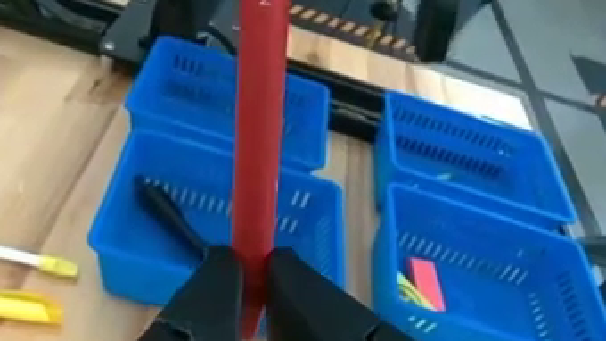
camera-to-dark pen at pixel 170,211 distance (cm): 39
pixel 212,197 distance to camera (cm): 43
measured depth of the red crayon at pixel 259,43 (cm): 9
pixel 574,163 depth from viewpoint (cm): 251
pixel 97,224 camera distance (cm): 32
